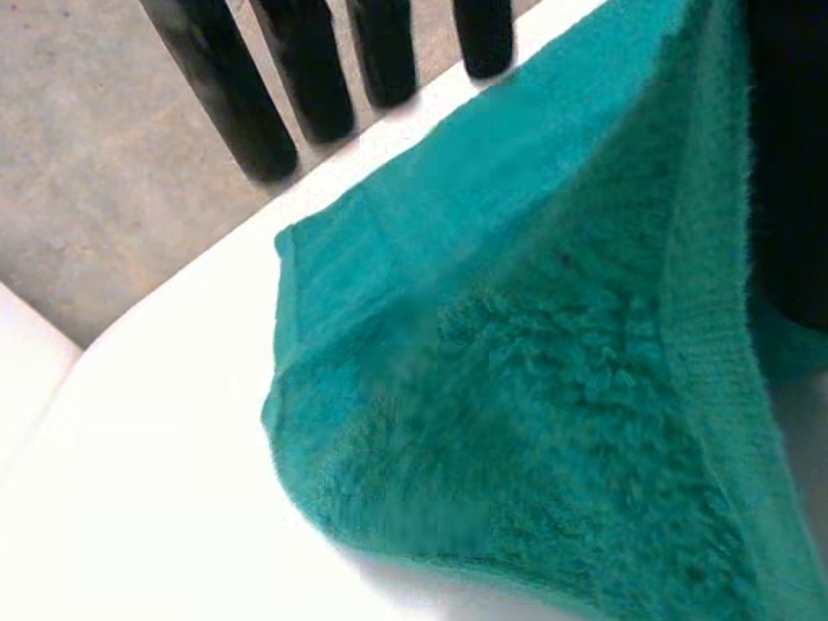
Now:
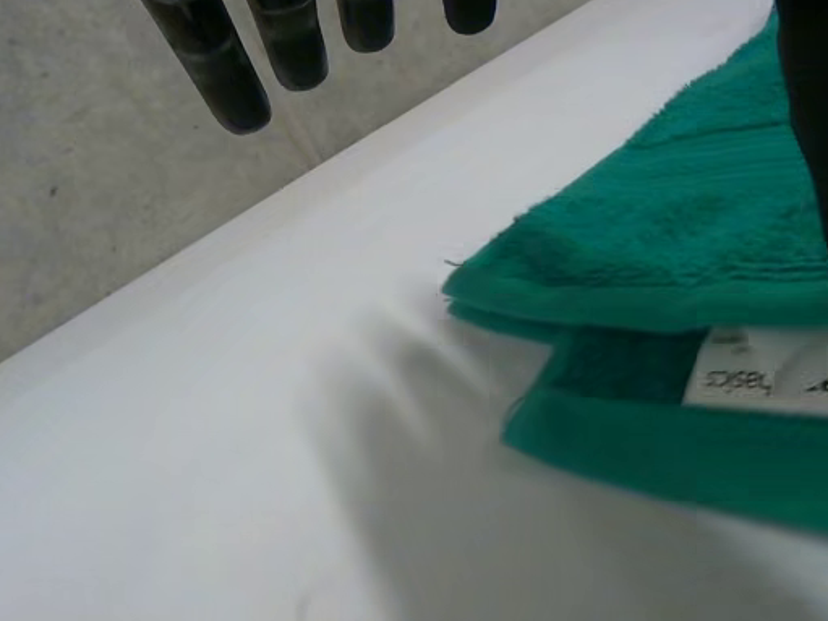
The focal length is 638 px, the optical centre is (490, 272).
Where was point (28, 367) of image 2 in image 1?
[315, 188]
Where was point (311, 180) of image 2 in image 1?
[548, 7]
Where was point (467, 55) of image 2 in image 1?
out of view
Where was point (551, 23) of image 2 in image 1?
out of view
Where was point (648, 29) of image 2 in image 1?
out of view
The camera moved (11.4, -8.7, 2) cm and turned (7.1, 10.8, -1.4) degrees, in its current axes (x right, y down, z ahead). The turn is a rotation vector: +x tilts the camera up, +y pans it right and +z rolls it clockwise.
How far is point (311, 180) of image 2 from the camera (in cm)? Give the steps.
Same point in image 1: (548, 7)
Lens distortion: small
Without the rotation = (548, 7) rotated by (-7.1, -10.8, 1.4) degrees = (433, 96)
Disparity in x = 433 - 311 = 122 px
Pixels from centre = 433 - 490 = -57 px
Depth = (focal length * move right - pixels from centre * move ahead) / disparity = (638 * 11.4 - (-57) * 2) / 122 = (7273.2 - (-114)) / 122 = 7387.2 / 122 = 60.6 cm
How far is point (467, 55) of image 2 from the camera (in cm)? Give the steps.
Same point in image 1: out of view, so can't triangulate
Depth by eye: about 69.4 cm
